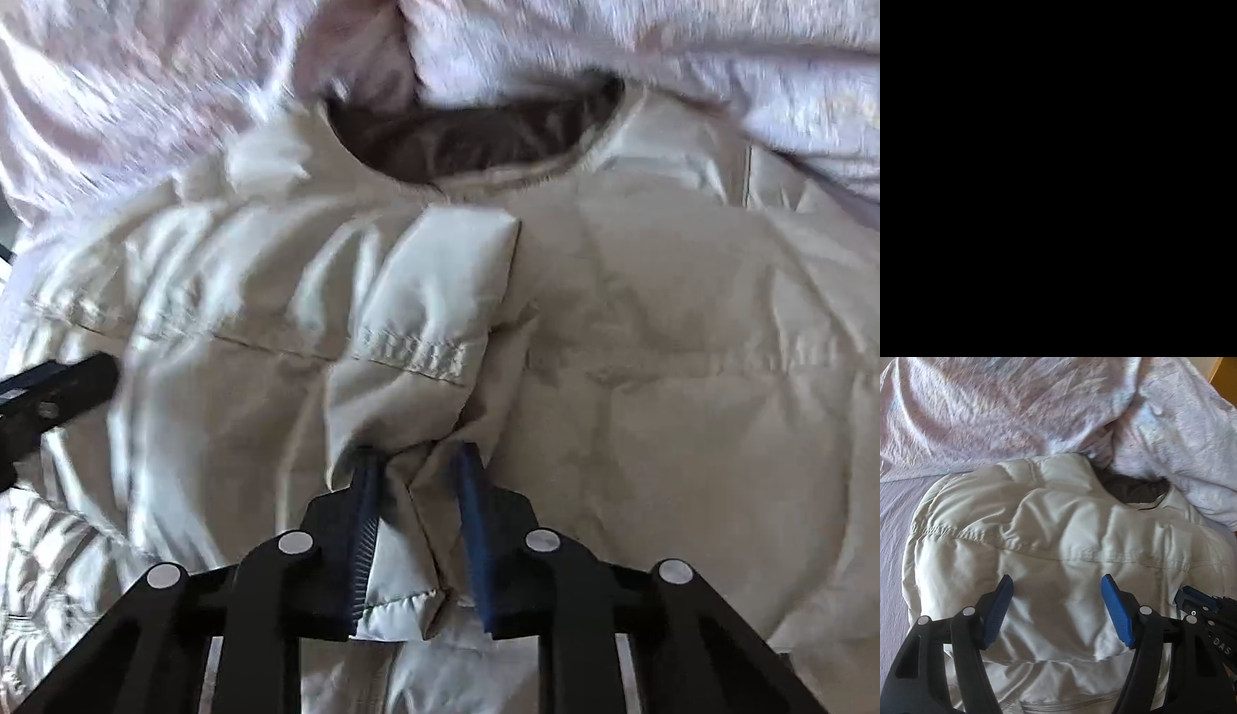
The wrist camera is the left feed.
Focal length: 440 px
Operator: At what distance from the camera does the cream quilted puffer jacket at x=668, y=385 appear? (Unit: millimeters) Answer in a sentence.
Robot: From where the picture was taken, the cream quilted puffer jacket at x=668, y=385 is about 131 millimeters away.
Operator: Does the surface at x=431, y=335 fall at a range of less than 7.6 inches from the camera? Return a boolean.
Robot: true
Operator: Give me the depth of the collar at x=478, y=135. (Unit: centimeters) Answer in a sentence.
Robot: The distance from the camera to the collar at x=478, y=135 is 22.5 centimeters.
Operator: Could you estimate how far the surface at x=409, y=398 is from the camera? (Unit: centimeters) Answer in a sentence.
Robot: Looking through the camera, the surface at x=409, y=398 is about 11.8 centimeters away.
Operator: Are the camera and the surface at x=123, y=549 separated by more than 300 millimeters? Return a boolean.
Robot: false
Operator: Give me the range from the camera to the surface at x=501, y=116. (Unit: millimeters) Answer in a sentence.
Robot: The distance from the camera to the surface at x=501, y=116 is 224 millimeters.
